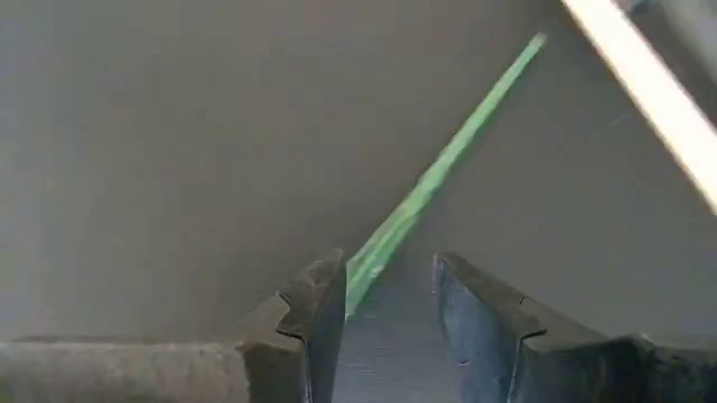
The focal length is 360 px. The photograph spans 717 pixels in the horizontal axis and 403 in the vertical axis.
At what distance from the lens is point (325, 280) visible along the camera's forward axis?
80 millimetres

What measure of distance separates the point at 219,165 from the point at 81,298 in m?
0.063

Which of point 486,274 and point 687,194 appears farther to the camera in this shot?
point 687,194

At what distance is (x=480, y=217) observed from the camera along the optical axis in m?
0.134

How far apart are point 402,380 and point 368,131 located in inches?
3.51

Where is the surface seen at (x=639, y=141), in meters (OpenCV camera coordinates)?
(0.111, -0.025, 0.144)

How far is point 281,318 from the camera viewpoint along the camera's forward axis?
0.064m

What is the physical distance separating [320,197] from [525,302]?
0.079 m

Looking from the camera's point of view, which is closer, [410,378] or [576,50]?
[410,378]

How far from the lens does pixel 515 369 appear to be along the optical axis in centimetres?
6.2

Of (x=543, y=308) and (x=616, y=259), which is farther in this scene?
(x=616, y=259)

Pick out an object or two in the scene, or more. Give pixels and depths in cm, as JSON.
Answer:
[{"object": "stem", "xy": [370, 252], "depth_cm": 12.7}]

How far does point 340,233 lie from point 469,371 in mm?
65

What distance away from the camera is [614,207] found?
0.456 ft

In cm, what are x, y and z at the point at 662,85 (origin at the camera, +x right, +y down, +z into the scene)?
(12.1, -4.8, 14.4)

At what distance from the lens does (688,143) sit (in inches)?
5.61

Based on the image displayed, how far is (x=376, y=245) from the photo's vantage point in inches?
5.02

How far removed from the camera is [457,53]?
5.63 inches
